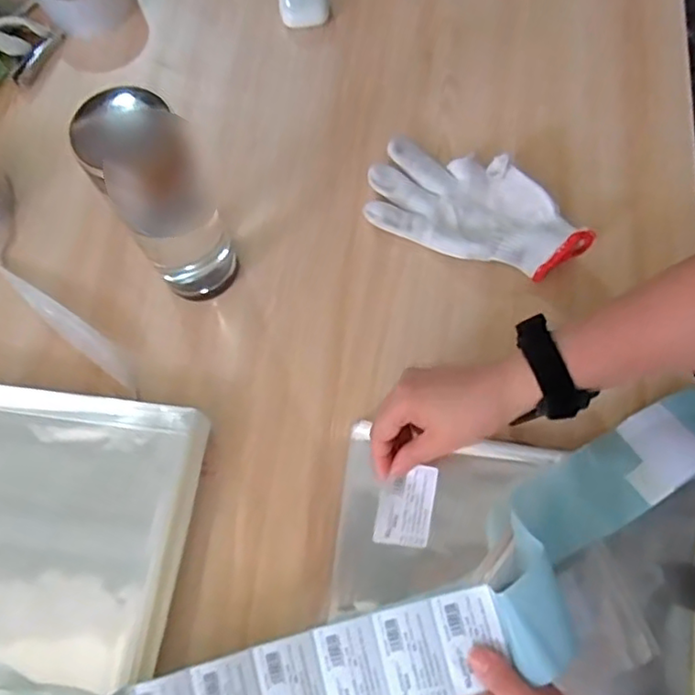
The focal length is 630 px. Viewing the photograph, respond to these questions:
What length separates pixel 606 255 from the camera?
538 millimetres

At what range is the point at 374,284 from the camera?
54.5 cm

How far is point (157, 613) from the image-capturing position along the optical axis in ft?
1.46

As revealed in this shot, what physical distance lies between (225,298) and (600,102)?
0.39 metres

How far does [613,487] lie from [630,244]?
0.21 metres

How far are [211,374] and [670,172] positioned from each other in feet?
1.46

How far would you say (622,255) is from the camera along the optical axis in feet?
1.75

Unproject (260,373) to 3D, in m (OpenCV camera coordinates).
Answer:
(-0.072, 0.021, 0.521)

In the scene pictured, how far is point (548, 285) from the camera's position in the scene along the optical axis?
0.54 m

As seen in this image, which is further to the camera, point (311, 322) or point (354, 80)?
point (354, 80)

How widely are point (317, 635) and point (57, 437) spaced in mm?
247

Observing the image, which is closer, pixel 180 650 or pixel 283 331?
pixel 180 650

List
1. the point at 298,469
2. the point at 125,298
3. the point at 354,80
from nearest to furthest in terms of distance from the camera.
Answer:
the point at 298,469 < the point at 125,298 < the point at 354,80

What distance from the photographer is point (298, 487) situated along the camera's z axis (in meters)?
0.49

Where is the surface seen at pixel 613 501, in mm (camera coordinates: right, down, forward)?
(194, 112, 453)

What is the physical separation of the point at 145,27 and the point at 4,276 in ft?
0.99

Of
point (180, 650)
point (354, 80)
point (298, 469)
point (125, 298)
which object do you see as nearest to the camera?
point (180, 650)

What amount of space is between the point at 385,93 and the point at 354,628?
484 millimetres

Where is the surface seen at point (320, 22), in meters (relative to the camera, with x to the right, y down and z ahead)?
(-0.027, -0.331, 0.635)

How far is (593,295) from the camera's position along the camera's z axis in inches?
20.84

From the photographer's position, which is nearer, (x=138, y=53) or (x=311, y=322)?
(x=311, y=322)

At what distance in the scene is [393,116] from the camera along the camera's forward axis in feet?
2.00

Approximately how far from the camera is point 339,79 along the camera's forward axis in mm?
624
